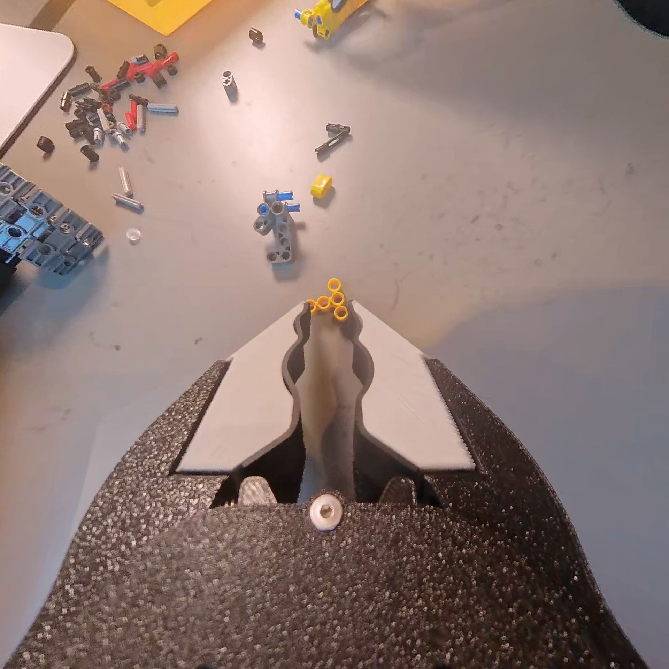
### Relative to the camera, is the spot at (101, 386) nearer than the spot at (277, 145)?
Yes

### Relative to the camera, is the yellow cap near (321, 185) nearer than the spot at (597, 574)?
No

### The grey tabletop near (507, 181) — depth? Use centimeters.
17.4

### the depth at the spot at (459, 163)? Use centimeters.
18.0

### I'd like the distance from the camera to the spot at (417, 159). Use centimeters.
18.4

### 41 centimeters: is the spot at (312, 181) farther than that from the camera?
No

